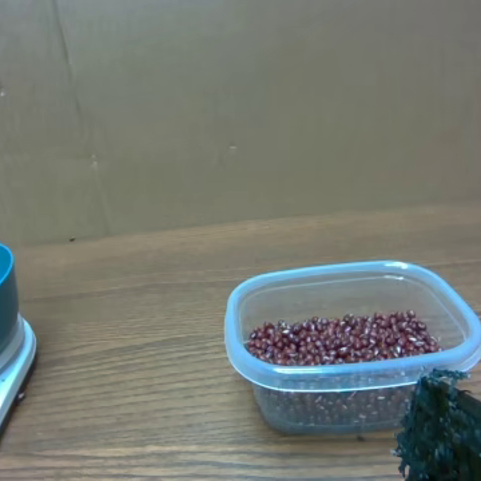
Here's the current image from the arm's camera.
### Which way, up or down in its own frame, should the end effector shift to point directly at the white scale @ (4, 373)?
Go down.

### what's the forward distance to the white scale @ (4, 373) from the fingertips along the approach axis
It's 207 mm.

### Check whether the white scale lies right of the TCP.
no

